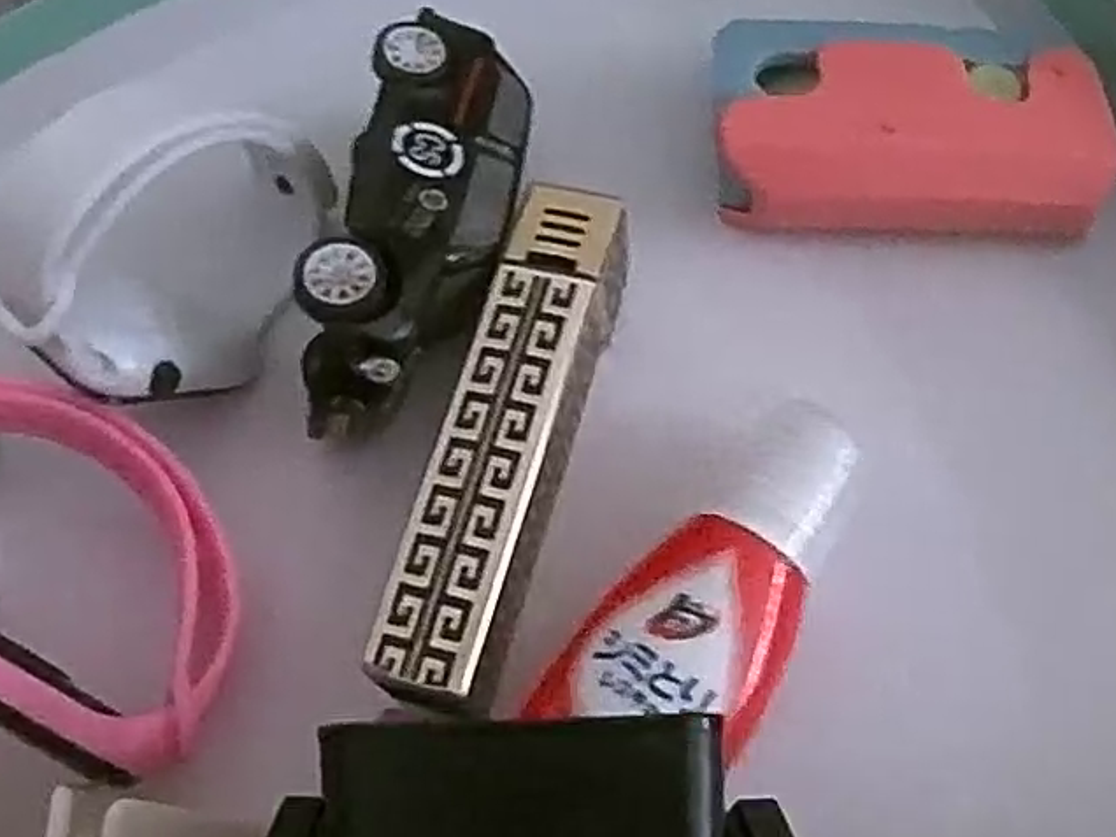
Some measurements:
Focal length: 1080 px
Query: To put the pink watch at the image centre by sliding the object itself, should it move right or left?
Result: right
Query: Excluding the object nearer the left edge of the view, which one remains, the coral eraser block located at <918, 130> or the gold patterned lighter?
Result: the coral eraser block
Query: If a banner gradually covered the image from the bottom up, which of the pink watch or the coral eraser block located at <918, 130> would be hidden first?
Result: the pink watch
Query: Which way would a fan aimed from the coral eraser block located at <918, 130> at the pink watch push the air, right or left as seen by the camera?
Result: left
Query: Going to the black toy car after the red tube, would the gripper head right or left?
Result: left
